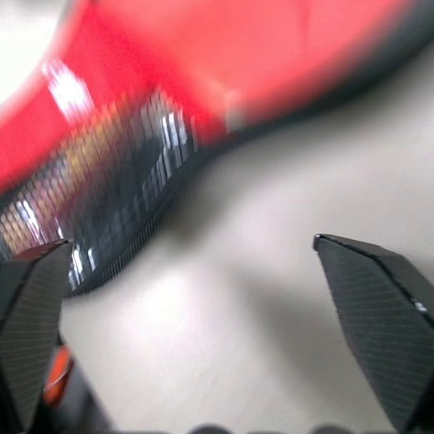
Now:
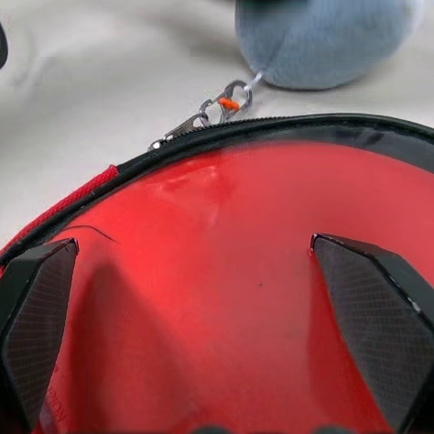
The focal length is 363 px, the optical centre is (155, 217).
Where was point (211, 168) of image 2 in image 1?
out of view
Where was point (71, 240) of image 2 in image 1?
on the gripper
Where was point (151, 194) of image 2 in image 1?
out of view
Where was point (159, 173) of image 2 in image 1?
out of view
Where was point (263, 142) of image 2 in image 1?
out of view
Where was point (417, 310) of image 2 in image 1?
on the gripper
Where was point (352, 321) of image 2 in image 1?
on the gripper
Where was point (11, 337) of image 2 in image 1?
on the gripper
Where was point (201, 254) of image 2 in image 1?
out of view
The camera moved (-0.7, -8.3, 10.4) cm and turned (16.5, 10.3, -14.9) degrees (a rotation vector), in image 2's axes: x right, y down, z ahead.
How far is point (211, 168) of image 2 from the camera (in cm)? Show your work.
Match in image 1: out of view, so can't triangulate
Depth ≈ 12.7 cm
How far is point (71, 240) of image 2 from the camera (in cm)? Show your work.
Match in image 1: it moves with the camera, so can't triangulate
Depth ≈ 10.2 cm
